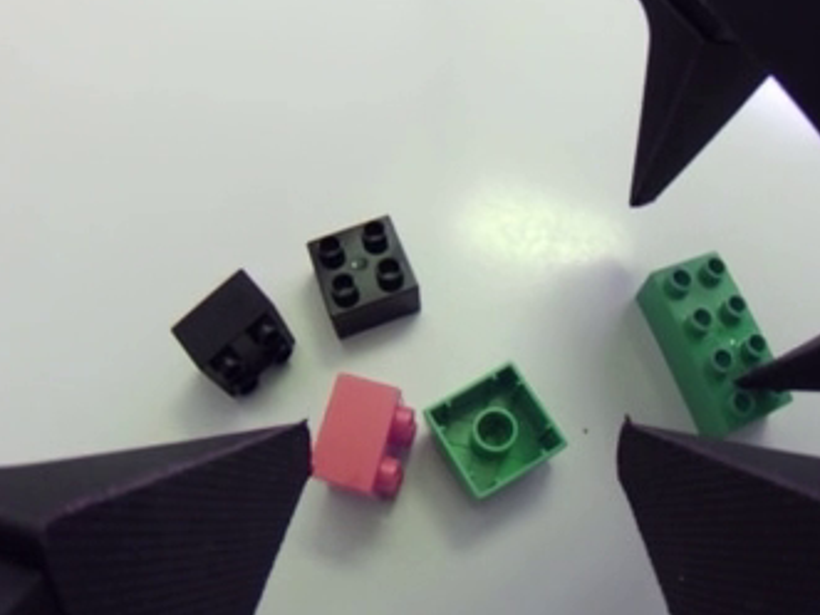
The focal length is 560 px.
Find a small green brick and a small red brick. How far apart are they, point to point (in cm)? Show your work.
Small green brick: pixel (491, 432), depth: about 16.9 cm
Small red brick: pixel (357, 432), depth: about 15.1 cm
Gap across the image: about 3.8 cm
Depth gap = 16.9 - 15.1 = 1.8 cm
Straight-line distance = sqrt(gap across the image^2 + depth gap^2) = sqrt(3.8^2 + 1.8^2) = 4.2 cm
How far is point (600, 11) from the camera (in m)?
0.29
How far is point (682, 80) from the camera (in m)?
0.14
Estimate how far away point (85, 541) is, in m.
0.05
